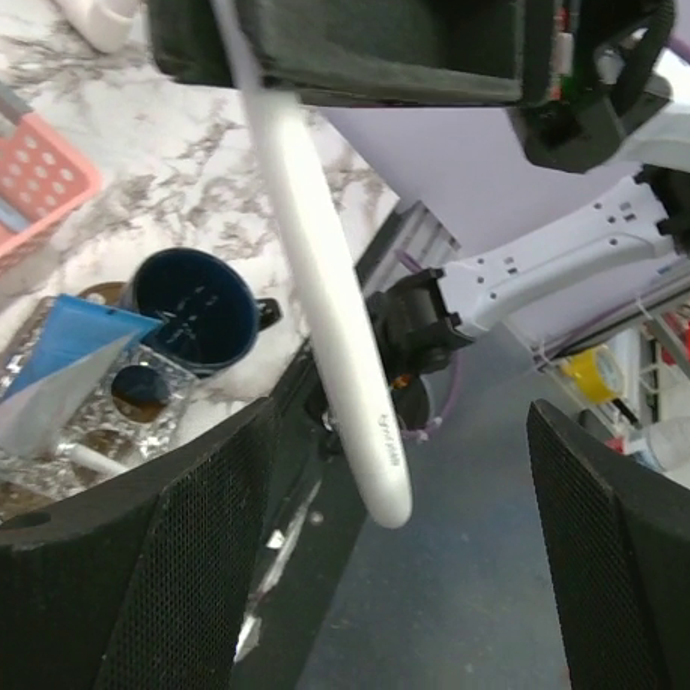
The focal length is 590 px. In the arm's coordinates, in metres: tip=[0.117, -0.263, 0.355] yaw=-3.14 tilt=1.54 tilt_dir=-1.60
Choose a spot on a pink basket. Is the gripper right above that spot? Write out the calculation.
Pink basket: pixel (30, 167)
Going straight down, the gripper lands at: (20, 620)
Offset right in the image ≈ -0.113 m
Offset up in the image ≈ 0.270 m
Image right, in the arm's axes = (cos(yaw), sin(yaw)) = (cos(-3.14), sin(-3.14)) = (-1.000, -0.002)
Image up, in the arm's axes = (-sin(yaw), cos(yaw)) = (0.002, -1.000)
Move = offset right × image right + offset up × image up = -0.113 × (-1.000, -0.002) + 0.270 × (0.002, -1.000) = (0.114, -0.270) m
Goal = tip + move = (0.117, -0.263) + (0.114, -0.270) = (0.231, -0.533) m
Distance to move = √(0.114² + (-0.270)²) = 0.293 m
Lined up (within 0.02 m)? 0.293 ≥ 0.02, so no
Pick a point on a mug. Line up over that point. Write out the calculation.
Mug: pixel (211, 314)
Going straight down, the gripper lands at: (20, 620)
Offset right in the image ≈ 0.032 m
Offset up in the image ≈ 0.205 m
Image right, in the arm's axes = (cos(yaw), sin(yaw)) = (cos(-3.14), sin(-3.14)) = (-1.000, -0.002)
Image up, in the arm's axes = (-sin(yaw), cos(yaw)) = (0.002, -1.000)
Move = offset right × image right + offset up × image up = 0.032 × (-1.000, -0.002) + 0.205 × (0.002, -1.000) = (-0.032, -0.205) m
Goal = tip + move = (0.117, -0.263) + (-0.032, -0.205) = (0.085, -0.468) m
Distance to move = √((-0.032)² + (-0.205)²) = 0.207 m
Lined up to begin with (within 0.02 m)? 0.207 ≥ 0.02, so no
